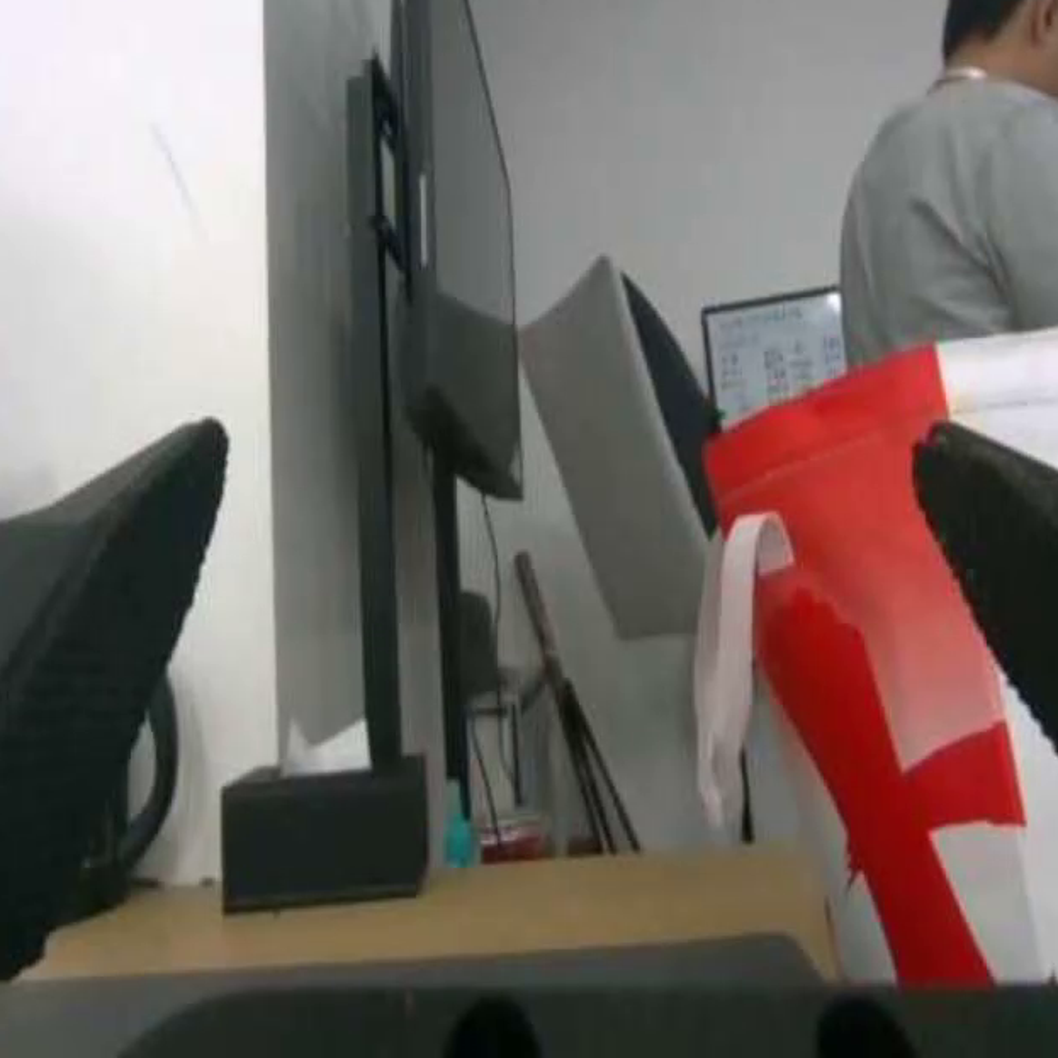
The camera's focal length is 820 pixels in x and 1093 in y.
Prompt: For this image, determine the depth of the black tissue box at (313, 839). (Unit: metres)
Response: 0.832 metres

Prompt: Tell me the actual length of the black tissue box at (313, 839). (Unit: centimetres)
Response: 21.0 centimetres

